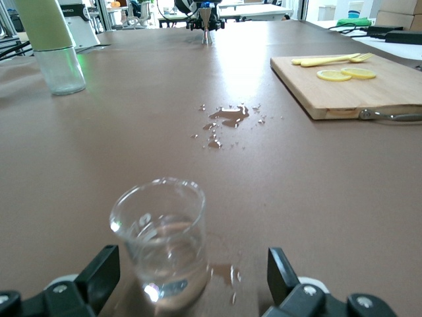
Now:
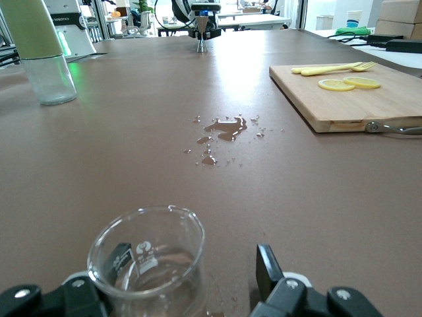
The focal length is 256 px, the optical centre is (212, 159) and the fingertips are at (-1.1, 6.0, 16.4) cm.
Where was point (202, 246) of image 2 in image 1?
[201, 210]
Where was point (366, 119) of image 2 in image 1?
[360, 107]
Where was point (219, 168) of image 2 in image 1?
[224, 150]
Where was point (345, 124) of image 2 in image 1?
[340, 111]
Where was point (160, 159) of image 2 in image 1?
[169, 143]
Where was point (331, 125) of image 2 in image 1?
[327, 112]
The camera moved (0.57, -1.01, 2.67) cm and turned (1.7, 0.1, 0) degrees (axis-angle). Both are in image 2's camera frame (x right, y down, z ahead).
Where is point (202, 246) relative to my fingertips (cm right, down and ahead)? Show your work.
Match in image 1: (201, 210)
Lens distortion: small
Corrected for the turn = (201, 210) rotated by (-1.7, -0.1, 0) degrees = (200, 218)
Disparity in y = 218 - 246 = -28 px
Pixels from centre = 218 - 159 = 59 px
Depth = (focal length × move down - pixels from centre × move ahead) / disparity = (256 × (-1.01) - 59 × 2.67) / (-28) = (-258.56 - 157.53) / (-28) = -416.09 / (-28) = 14.9 cm
Right of the camera = (x - centre x) × depth / focal length = (202 - 212) × 14.9 / 256 = -0.6 cm
Down from the camera = (y - centre y) × depth / focal length = (246 - 159) × 14.9 / 256 = 5.1 cm
From the fingertips = (right, down, depth) - fingertips = (-0.6, 5.1, 14.9) - (-1.1, 6.0, 16.4) = (0.5, -0.9, -1.5) cm
Would closing now pinch that exact spot? maybe
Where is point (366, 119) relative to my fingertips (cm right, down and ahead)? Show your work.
Match in image 1: (360, 107)
Lens distortion: small
Corrected for the turn = (360, 107) rotated by (-1.7, -0.1, 0) degrees = (359, 115)
Disparity in x = 359 - 366 = -7 px, too small to triangulate
Depth ≈ 30.7 cm
Right of the camera ≈ 18.7 cm
Down from the camera ≈ -4.8 cm
From the fingertips = (right, down, depth) - fingertips = (18.7, -4.8, 30.7) - (-1.1, 6.0, 16.4) = (19.8, -10.8, 14.3) cm
Would closing now pinch that exact spot? no
